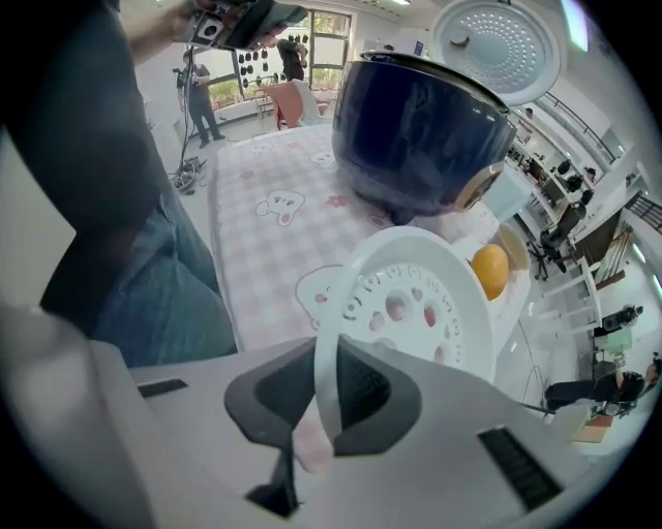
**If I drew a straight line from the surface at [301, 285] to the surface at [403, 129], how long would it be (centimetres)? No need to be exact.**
22

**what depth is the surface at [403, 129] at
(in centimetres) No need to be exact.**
12

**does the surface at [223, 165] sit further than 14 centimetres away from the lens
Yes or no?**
Yes.

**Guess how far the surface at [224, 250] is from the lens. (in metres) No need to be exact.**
0.22

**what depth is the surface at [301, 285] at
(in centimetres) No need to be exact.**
20

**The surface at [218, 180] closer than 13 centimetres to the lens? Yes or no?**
No.

